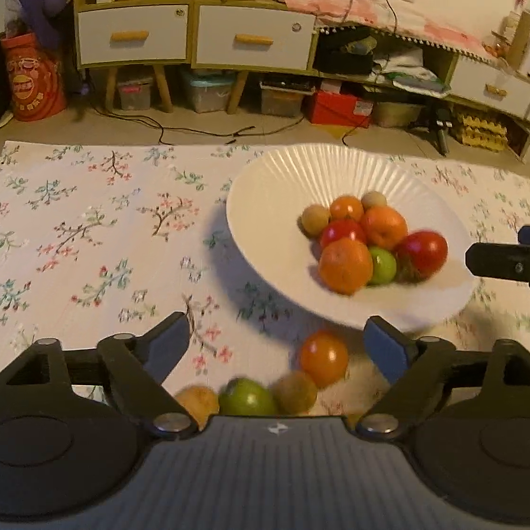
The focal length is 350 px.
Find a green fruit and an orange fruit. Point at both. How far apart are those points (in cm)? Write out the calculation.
Green fruit: at (383, 266), depth ~ 24.7 cm
Orange fruit: at (324, 358), depth ~ 20.3 cm
Gap in the image plane ~ 7.1 cm
Depth gap = 24.7 - 20.3 = 4.4 cm
Straight-line distance = sqrt(gap in the image plane**2 + depth gap**2) = sqrt(7.1**2 + 4.4**2) = 8.4 cm
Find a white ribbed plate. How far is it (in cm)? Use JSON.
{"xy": [288, 181], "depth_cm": 31.1}
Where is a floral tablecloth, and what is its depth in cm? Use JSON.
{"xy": [75, 247], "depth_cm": 25.7}
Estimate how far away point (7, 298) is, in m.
0.211
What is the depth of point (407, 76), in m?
1.057
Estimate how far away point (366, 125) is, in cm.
121.5
